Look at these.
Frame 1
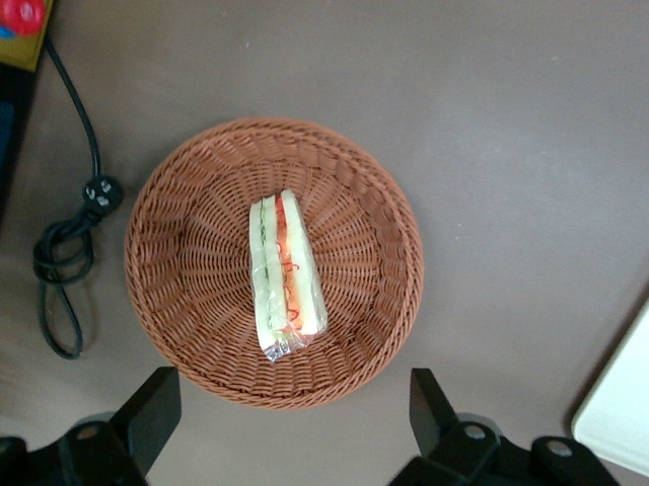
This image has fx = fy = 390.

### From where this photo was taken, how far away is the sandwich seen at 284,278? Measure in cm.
It's roughly 34.0 centimetres from the lens.

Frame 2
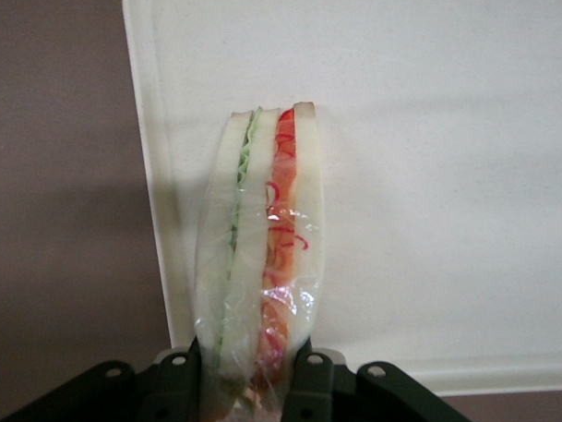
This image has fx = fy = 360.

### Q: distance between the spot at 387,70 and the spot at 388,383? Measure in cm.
16.2 centimetres or so.

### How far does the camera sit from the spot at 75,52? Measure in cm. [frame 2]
Approximately 20.0 centimetres.

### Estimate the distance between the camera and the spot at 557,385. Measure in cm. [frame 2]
Looks like 23.1 centimetres.

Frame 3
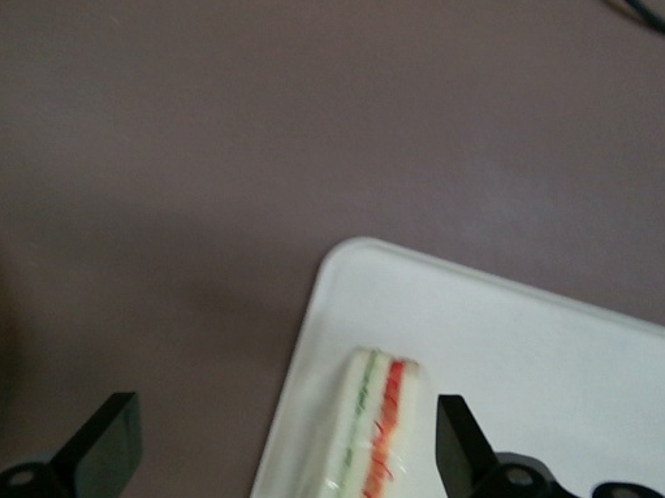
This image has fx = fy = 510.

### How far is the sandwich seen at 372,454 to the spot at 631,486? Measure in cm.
About 24.2 centimetres, straight-line.

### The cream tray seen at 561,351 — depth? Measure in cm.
Looks like 37.6 centimetres.

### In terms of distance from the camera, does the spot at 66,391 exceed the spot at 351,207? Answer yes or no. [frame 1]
Yes.

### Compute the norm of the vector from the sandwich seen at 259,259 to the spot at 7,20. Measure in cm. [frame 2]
Best guess: 19.8 centimetres.

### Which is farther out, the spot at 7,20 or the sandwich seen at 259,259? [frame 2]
The spot at 7,20, I'd say.

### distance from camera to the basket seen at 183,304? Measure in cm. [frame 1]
The depth is 43.2 centimetres.

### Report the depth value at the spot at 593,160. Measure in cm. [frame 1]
The depth is 39.7 centimetres.

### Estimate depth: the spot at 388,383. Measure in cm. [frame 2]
10.1 centimetres or so.

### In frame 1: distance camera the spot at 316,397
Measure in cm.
Close to 40.4 centimetres.

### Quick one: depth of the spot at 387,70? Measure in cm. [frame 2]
19.7 centimetres.

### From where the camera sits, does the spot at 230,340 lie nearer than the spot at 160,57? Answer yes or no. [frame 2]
Yes.

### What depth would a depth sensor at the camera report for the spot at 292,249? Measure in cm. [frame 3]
Maybe 38.1 centimetres.

